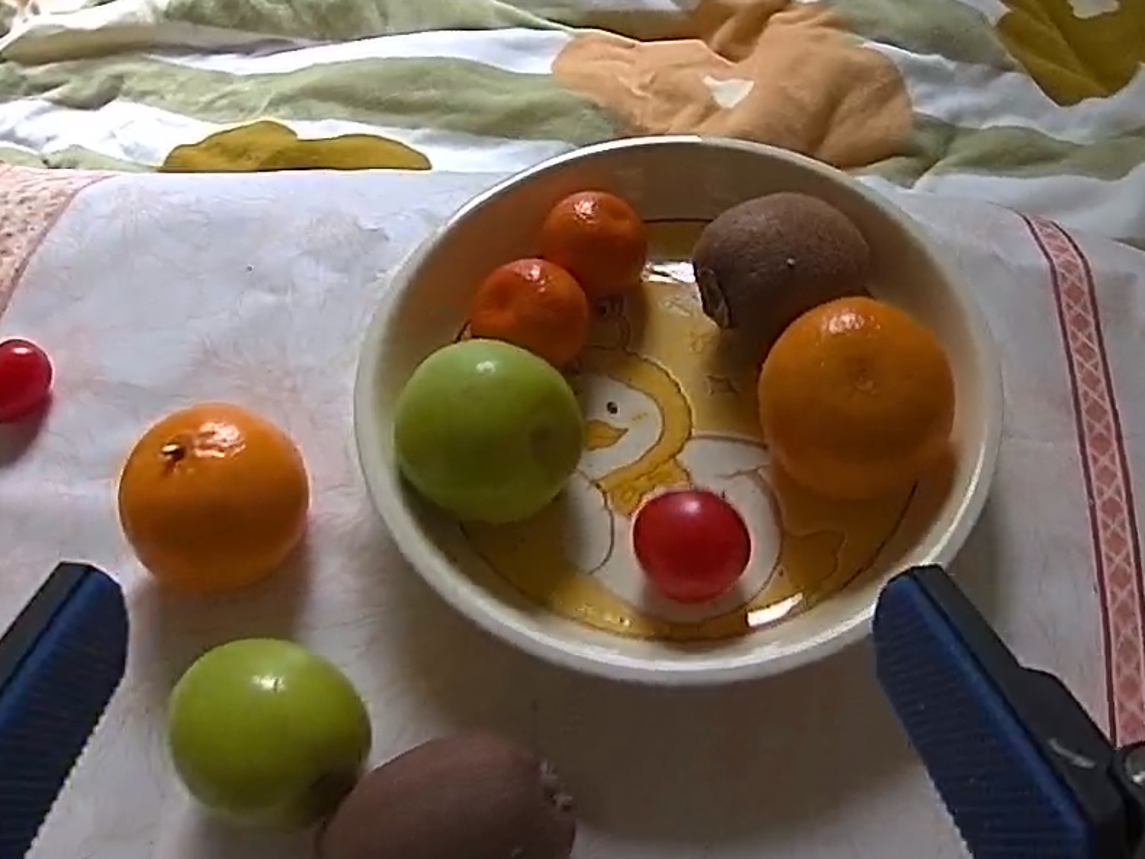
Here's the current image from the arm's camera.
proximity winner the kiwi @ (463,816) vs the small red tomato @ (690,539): The kiwi
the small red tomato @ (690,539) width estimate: 2.9 cm
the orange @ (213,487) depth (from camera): 24.6 cm
